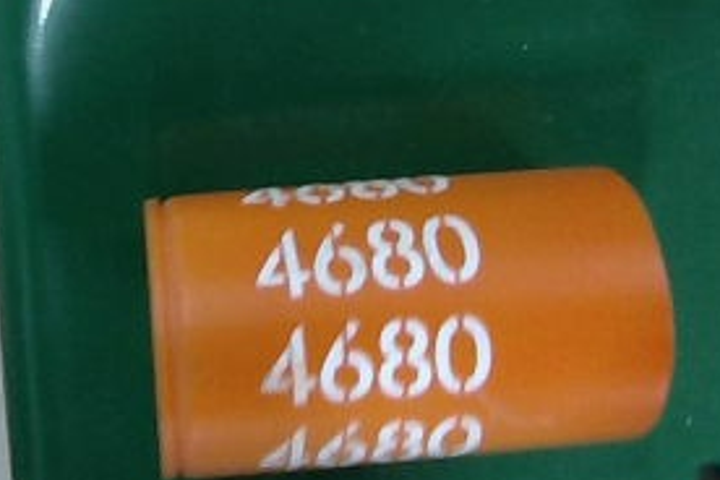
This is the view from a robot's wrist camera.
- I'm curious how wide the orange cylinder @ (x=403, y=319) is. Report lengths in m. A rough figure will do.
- Approx. 0.04 m.
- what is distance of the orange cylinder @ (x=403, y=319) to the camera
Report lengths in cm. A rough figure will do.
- Approx. 19 cm.
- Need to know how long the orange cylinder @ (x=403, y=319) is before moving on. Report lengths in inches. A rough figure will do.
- Approx. 3 in.
